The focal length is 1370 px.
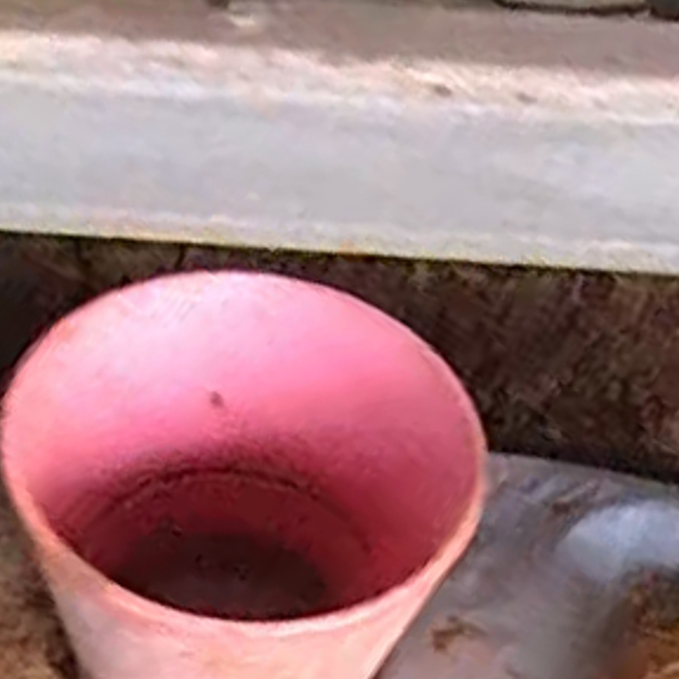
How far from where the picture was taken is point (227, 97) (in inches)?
17.17

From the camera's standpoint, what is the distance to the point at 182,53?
16.83 inches

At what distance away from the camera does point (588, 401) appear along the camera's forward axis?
1.105 m

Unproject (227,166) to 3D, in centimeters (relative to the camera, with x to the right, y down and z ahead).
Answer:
(-3.7, -5.5, 45.2)

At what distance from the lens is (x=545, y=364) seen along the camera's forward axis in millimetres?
1092

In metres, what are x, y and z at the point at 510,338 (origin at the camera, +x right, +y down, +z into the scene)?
(0.131, 0.001, 1.082)

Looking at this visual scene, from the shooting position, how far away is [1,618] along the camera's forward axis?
549 mm

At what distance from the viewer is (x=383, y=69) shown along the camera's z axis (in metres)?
0.431

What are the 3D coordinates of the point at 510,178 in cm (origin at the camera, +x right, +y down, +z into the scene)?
(5.4, -5.1, 45.3)

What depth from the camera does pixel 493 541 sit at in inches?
22.11

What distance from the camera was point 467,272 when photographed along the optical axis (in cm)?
105.4

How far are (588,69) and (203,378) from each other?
178mm

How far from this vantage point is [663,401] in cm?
109.9
